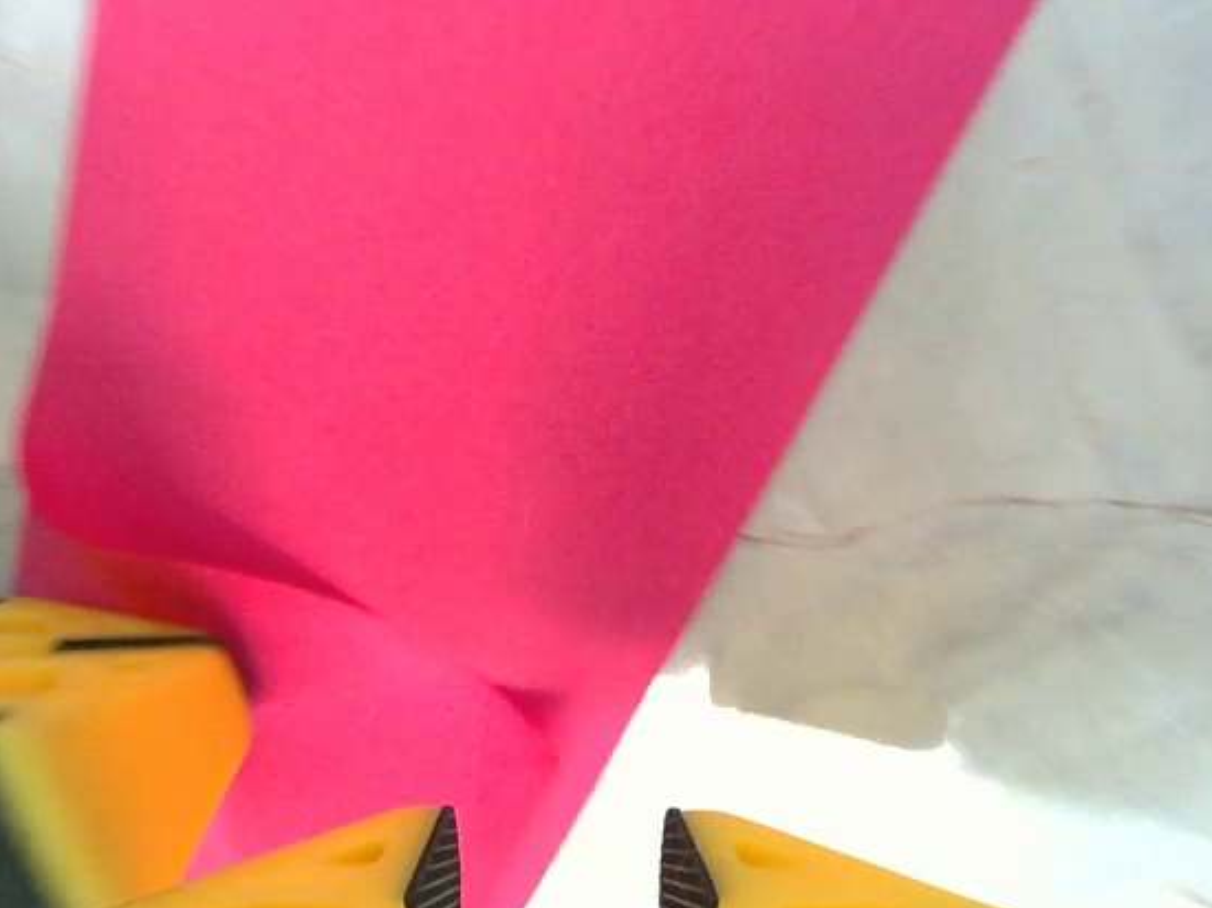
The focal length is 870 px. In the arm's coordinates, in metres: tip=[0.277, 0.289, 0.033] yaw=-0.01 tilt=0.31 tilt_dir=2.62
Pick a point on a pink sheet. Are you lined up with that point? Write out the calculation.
Pink sheet: pixel (459, 300)
Spot straight below the gripper: (608, 744)
Error right in the image: about -0.018 m
Error up in the image: about 0.057 m
Image right, in the arm's axes = (cos(yaw), sin(yaw)) = (cos(-0.01), sin(-0.01)) = (1.000, -0.010)
Image up, in the arm's axes = (-sin(yaw), cos(yaw)) = (0.010, 1.000)
Move = error right * image right + error up * image up = -0.018 * (1.000, -0.010) + 0.057 * (0.010, 1.000) = (-0.017, 0.057) m
Goal = tip + move = (0.277, 0.289) + (-0.017, 0.057) = (0.260, 0.346) m
Distance to move = sqrt((-0.017)^2 + 0.057^2) = 0.059 m
Lined up (within 0.02 m)? 0.059 >= 0.02, so no
